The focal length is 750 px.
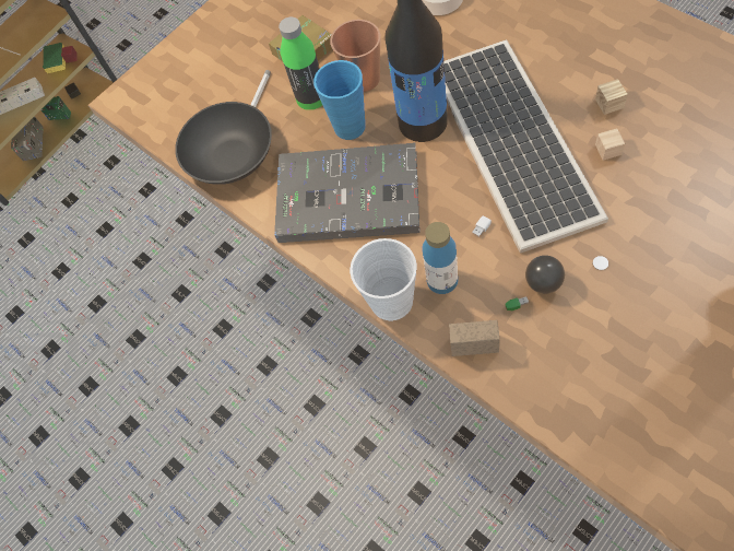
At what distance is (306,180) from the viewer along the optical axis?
110.8 centimetres

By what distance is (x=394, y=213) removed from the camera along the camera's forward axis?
1.063 metres

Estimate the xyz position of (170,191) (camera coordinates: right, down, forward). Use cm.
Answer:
(-60.6, -25.9, 232.5)

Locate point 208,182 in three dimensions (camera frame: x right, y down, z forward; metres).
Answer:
(-0.234, -0.137, 1.105)

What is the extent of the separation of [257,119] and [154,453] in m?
1.127

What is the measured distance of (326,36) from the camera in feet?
4.018

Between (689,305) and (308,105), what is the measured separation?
0.637 m

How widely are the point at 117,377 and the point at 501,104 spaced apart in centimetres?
140.1

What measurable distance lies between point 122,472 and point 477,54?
140.5 centimetres

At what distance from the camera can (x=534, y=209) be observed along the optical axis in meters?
1.041

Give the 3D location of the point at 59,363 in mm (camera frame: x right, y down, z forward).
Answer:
(-861, 246, 2112)

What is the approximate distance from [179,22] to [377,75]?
171.7 centimetres

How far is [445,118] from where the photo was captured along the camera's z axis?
3.685 feet

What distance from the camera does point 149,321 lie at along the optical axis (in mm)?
2132

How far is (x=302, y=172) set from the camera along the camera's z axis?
3.663ft

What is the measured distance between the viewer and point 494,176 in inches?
42.42

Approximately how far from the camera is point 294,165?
112.4 cm
